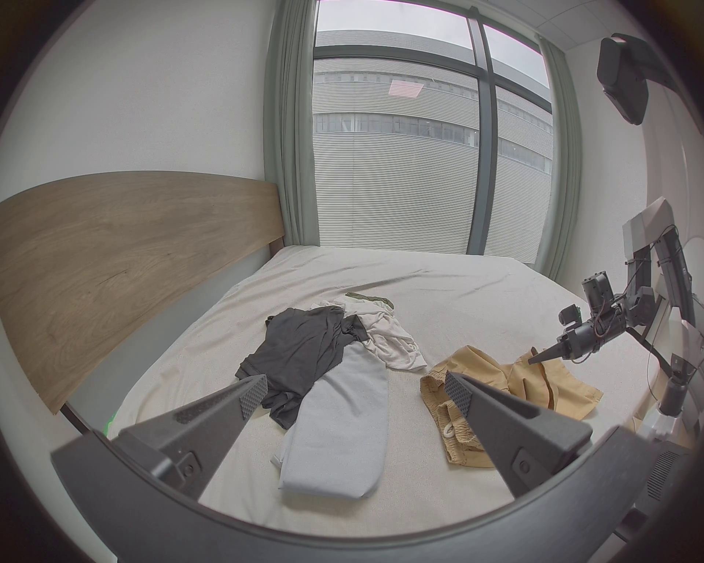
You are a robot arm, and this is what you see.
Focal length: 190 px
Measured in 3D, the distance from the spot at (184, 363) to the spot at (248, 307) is 0.29 metres.
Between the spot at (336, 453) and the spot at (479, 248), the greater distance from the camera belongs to the spot at (479, 248).
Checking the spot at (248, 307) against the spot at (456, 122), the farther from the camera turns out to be the spot at (456, 122).
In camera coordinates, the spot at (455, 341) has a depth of 0.50 metres.
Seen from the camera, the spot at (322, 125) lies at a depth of 1.20 metres.
